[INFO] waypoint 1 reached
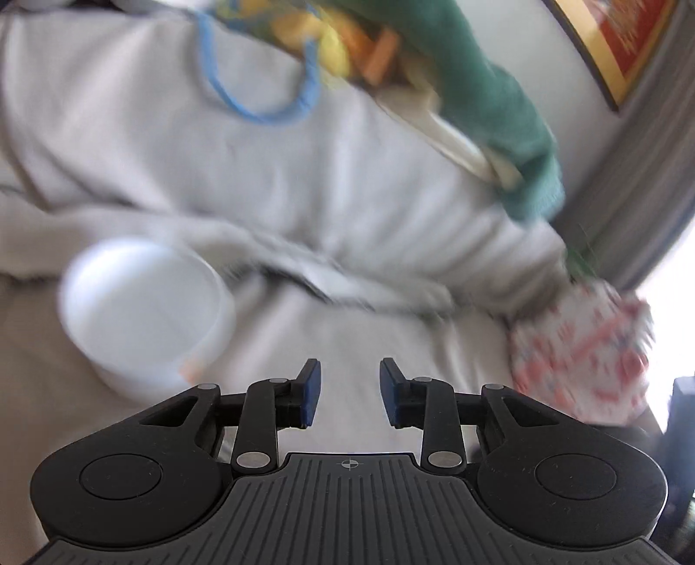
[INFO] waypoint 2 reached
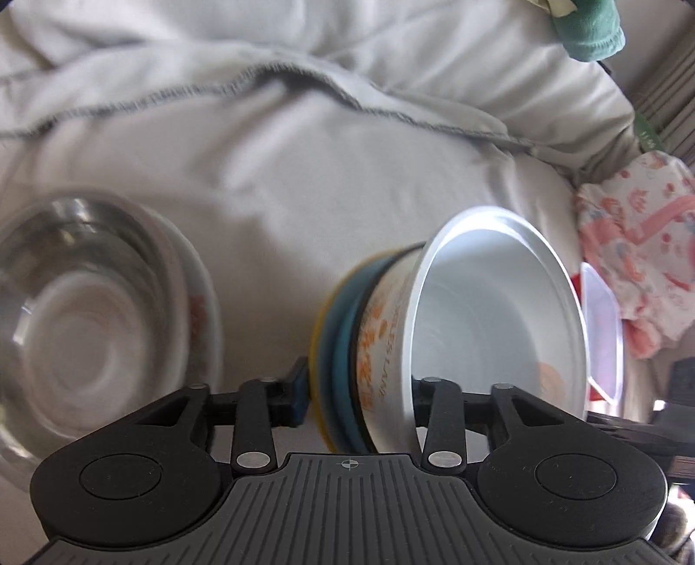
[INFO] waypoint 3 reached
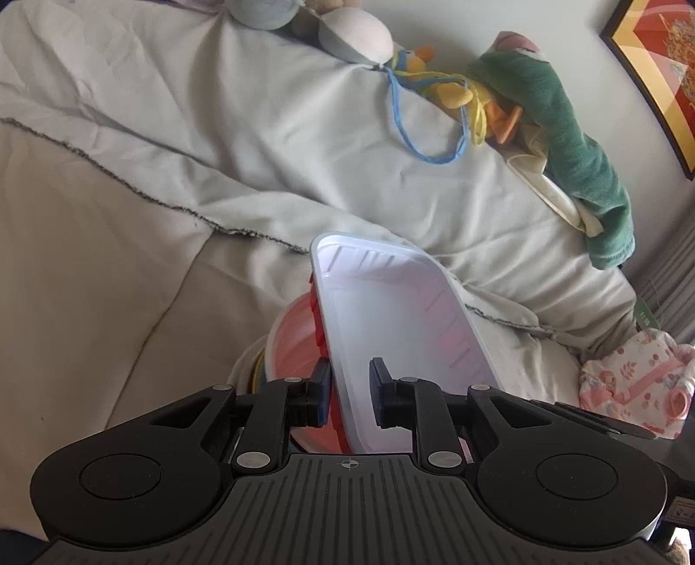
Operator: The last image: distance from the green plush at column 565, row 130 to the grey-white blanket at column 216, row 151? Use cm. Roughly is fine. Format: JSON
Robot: {"value_cm": 63}
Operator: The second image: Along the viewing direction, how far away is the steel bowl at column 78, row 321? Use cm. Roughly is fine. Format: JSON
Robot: {"value_cm": 16}
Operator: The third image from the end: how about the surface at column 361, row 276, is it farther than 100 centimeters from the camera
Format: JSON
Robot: {"value": false}
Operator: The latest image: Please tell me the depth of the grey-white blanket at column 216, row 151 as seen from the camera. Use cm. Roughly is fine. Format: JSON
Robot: {"value_cm": 50}
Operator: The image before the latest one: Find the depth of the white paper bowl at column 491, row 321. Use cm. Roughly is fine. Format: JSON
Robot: {"value_cm": 18}
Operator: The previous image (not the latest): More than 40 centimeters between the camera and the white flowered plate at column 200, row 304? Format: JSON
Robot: {"value": false}
